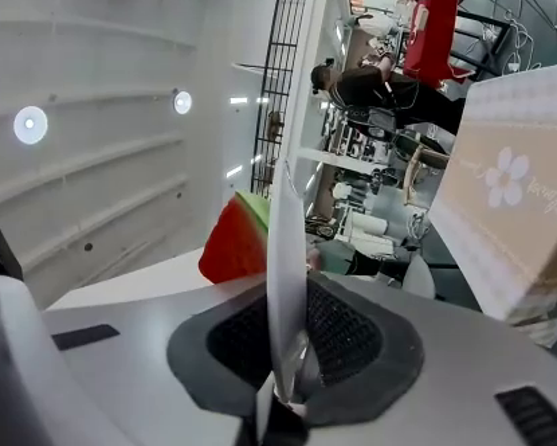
pixel column 384, row 208 distance from viewpoint: 3.95 metres.
pixel column 291, row 65 z distance from camera: 4.16 metres.
pixel column 177, row 96 depth value: 3.76 metres.
pixel column 157, row 61 depth: 3.84 metres.
Euclidean pixel column 384, row 208–pixel column 450, row 143: 2.44 metres.
viewer distance to pixel column 258, row 116: 5.01 metres.
distance from camera to pixel column 159, row 89: 4.34 metres.
